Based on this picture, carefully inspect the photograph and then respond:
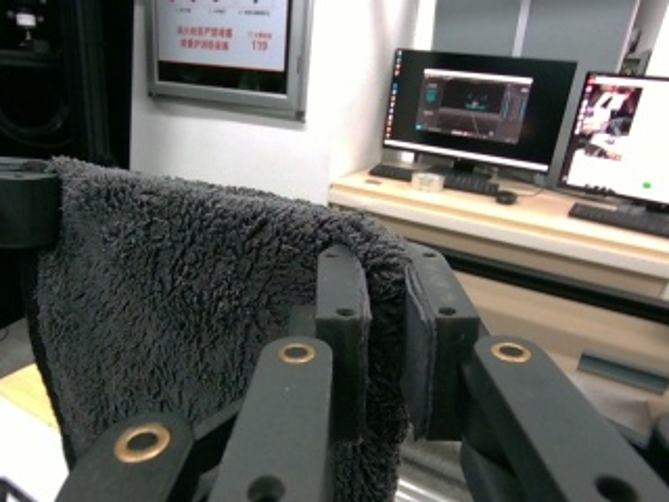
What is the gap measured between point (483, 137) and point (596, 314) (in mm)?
707

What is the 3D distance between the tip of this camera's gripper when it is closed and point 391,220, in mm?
1247

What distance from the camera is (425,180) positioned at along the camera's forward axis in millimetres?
1418

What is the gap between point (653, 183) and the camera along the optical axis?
1317mm

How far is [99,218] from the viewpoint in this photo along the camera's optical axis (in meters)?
0.142

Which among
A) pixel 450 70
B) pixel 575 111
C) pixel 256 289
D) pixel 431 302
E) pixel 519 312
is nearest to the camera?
pixel 431 302

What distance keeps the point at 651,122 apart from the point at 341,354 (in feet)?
5.111

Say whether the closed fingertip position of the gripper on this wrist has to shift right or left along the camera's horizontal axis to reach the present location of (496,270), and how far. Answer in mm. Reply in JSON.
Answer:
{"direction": "right", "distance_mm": 334}

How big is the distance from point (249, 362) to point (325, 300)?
0.176ft

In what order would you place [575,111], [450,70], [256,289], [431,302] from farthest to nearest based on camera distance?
[450,70] > [575,111] > [256,289] > [431,302]

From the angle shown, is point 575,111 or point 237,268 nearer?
point 237,268

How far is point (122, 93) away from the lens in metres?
1.388

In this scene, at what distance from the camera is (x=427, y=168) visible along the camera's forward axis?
174.1 centimetres

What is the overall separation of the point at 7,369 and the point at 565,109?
6.859 feet

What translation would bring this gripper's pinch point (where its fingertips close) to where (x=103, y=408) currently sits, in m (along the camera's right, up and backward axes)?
(-0.089, -0.046, -0.042)

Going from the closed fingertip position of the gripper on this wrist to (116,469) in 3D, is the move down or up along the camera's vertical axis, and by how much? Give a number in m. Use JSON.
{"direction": "down", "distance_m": 0.016}

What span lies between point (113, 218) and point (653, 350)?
1.373 metres

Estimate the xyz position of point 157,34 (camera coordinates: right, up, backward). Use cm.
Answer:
(-60.0, 73.6, -153.7)

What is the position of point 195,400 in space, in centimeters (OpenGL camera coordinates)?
(-4.1, -4.4, -13.4)

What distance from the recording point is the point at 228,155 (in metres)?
1.558

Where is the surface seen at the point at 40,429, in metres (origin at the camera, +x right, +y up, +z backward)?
(-0.354, -0.216, -0.544)

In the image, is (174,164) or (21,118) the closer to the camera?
(21,118)

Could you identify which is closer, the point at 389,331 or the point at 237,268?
the point at 389,331

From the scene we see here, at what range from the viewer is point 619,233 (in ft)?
3.930

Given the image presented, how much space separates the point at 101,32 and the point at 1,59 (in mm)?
270

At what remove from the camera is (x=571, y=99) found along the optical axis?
4.715ft

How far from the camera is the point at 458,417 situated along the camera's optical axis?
8.0 centimetres
